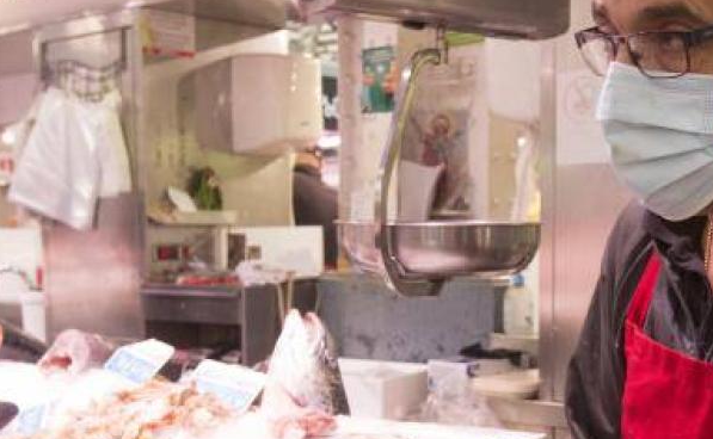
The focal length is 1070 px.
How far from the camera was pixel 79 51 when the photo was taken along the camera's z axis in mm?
5382

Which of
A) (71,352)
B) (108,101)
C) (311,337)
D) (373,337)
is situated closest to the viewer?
(311,337)

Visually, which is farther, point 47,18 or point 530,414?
point 47,18

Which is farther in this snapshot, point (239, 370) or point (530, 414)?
point (530, 414)

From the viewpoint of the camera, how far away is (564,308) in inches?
122

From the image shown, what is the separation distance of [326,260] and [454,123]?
208cm

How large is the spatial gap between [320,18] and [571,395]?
109cm

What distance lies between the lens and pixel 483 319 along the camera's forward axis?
3903 millimetres

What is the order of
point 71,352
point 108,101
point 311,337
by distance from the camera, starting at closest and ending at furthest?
point 311,337
point 71,352
point 108,101

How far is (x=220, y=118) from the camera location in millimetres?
5341

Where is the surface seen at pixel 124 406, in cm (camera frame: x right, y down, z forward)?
(-49, 40, 234)

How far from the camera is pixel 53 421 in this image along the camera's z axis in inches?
92.8

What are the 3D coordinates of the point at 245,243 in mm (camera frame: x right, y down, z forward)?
(-536, 124, 5354)

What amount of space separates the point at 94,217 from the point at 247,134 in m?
0.80

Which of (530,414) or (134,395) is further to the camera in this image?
(530,414)

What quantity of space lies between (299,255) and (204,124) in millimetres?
774

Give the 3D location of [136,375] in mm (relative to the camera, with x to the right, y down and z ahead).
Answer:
(-505, 364, 2554)

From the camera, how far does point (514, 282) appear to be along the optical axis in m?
3.91

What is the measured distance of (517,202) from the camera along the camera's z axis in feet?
10.2

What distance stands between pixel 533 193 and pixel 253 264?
1.60 m

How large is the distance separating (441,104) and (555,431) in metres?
1.43

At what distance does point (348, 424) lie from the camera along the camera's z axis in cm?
227

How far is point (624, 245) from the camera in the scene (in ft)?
5.23
